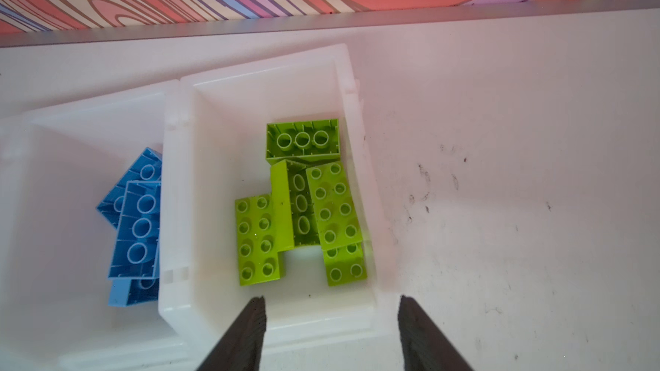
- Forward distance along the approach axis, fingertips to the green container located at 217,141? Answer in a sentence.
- The axial distance from the jaws to the green container located at 217,141 is 5.0 inches.
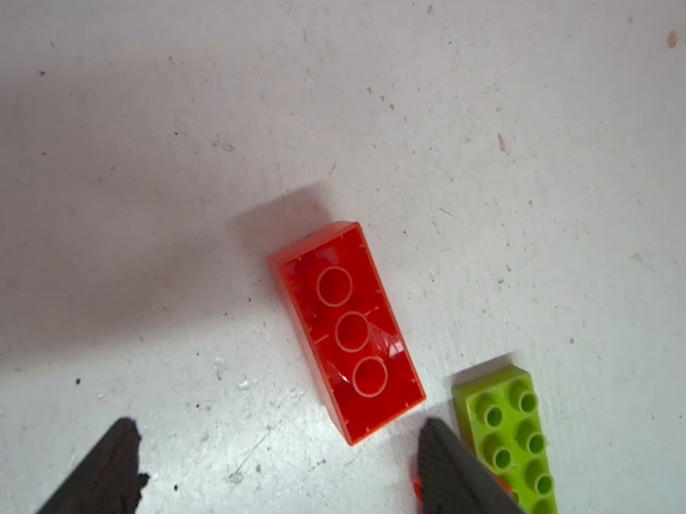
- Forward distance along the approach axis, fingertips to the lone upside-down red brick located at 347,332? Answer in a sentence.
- The axial distance from the jaws to the lone upside-down red brick located at 347,332 is 2.1 inches.
